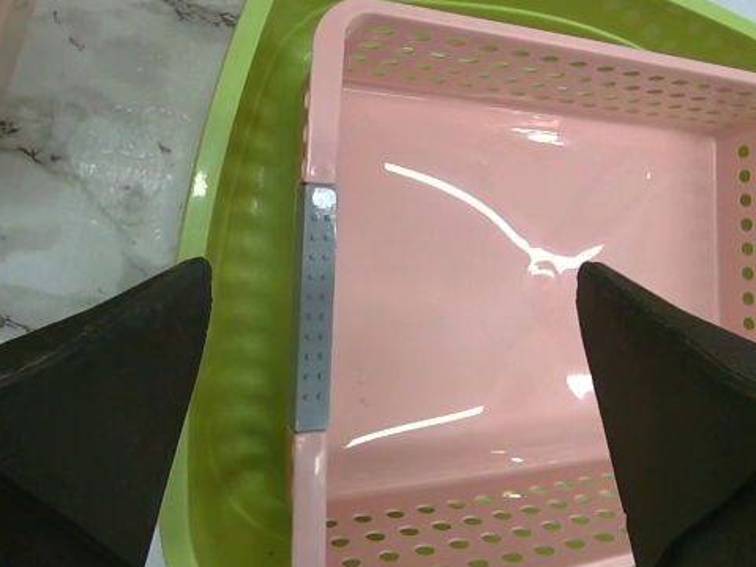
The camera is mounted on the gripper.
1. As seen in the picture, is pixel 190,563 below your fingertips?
Yes.
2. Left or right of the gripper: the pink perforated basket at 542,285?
Right, as far as I can tell.
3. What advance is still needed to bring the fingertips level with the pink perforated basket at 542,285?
9.7 cm ahead.
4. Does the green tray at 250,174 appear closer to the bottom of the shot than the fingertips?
No.
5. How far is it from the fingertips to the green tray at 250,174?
14.1 cm.
